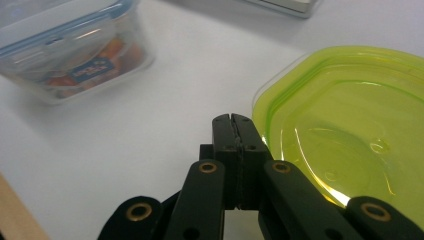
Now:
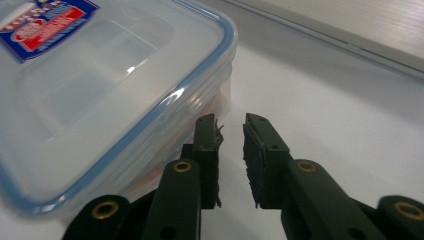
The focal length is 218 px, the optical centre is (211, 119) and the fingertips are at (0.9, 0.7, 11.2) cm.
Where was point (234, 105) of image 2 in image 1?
[157, 61]
